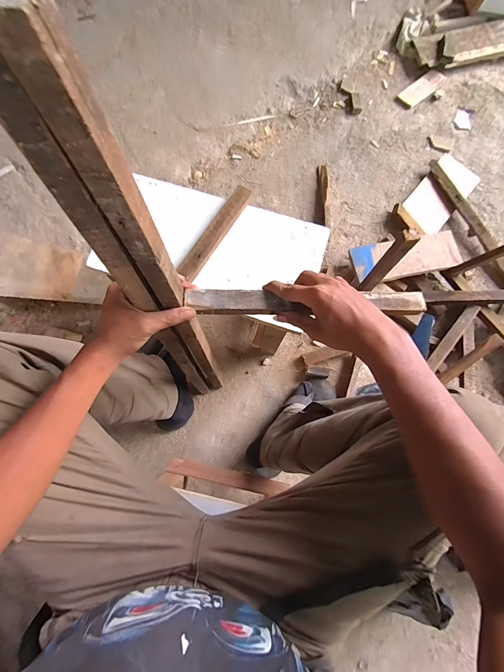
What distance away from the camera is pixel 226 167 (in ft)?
3.070

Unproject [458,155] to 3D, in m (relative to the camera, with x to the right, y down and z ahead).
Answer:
(0.645, -0.564, 0.962)

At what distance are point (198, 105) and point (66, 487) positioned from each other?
3.511ft

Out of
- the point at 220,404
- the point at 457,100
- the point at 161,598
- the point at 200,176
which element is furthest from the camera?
the point at 457,100

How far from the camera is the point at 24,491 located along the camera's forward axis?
30.9cm

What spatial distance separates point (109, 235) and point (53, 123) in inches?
3.55

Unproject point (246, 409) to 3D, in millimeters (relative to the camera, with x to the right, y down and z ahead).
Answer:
(-15, 186, 782)

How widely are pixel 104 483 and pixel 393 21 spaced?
1.557 m

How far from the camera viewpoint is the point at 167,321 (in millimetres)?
371

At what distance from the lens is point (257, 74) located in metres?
0.969

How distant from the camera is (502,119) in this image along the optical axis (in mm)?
1007

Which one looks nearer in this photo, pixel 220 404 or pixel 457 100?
pixel 220 404

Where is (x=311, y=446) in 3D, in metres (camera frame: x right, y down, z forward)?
(0.100, 0.187, 0.522)

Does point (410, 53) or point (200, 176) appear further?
point (410, 53)

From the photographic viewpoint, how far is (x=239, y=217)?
0.612 m

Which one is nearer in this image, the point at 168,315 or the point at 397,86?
the point at 168,315

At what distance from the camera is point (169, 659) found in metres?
0.250

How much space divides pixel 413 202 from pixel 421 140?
23.0 centimetres

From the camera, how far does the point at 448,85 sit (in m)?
1.017

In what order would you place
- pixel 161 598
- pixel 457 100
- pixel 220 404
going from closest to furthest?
pixel 161 598 → pixel 220 404 → pixel 457 100

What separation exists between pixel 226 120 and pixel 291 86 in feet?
0.810

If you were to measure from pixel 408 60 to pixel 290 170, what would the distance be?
0.595 m

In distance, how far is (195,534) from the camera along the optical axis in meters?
0.388
